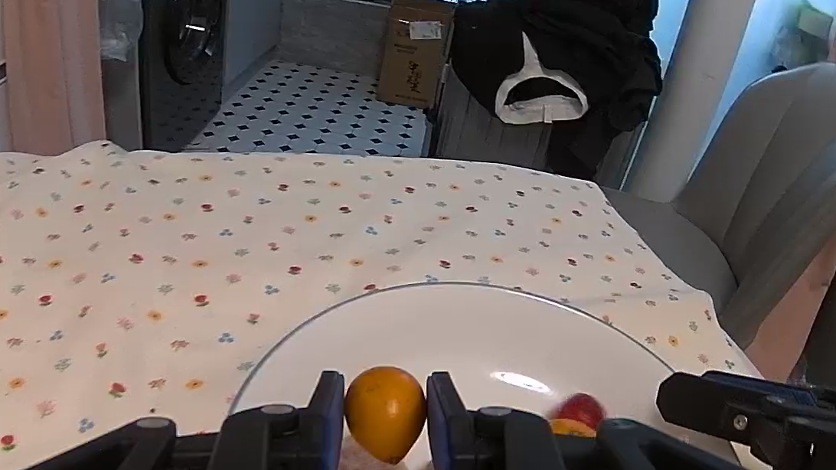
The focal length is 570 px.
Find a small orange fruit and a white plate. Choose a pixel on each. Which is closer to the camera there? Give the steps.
Small orange fruit: at (383, 403), depth ≈ 13.6 cm
White plate: at (511, 348), depth ≈ 25.5 cm
Comparison: 13.6 < 25.5
Closer to the camera: small orange fruit
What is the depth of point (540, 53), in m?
1.016
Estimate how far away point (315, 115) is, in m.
2.181
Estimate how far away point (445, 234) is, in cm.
36.4
